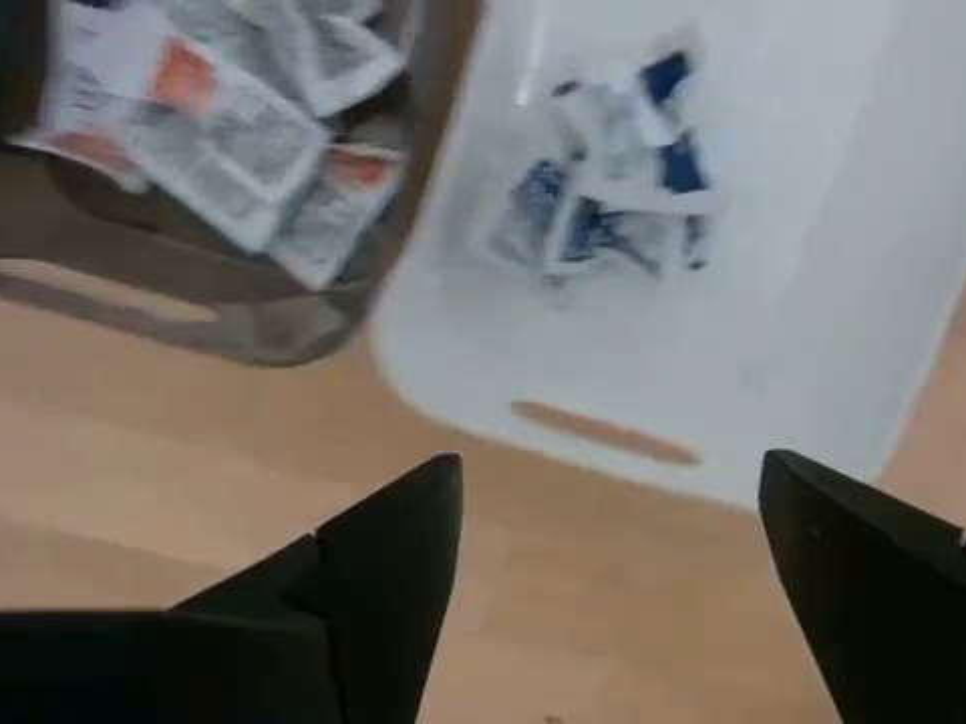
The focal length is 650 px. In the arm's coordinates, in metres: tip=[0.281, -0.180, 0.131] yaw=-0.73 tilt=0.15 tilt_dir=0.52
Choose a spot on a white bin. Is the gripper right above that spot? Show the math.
White bin: at (866, 302)
Going straight down, the gripper lands at: (556, 337)
Offset right in the image ≈ 0.117 m
Offset up in the image ≈ 0.012 m
Image right, in the arm's axes = (cos(yaw), sin(yaw)) = (cos(-0.73), sin(-0.73)) = (0.745, -0.667)
Image up, in the arm's axes = (-sin(yaw), cos(yaw)) = (0.667, 0.745)
Move = offset right × image right + offset up × image up = 0.117 × (0.745, -0.667) + 0.012 × (0.667, 0.745) = (0.095, -0.069) m
Target = tip + move = (0.281, -0.180) + (0.095, -0.069) = (0.376, -0.249) m
Distance to move = √(0.095² + (-0.069)²) = 0.117 m
Lined up (within 0.02 m)? 0.117 ≥ 0.02, so no
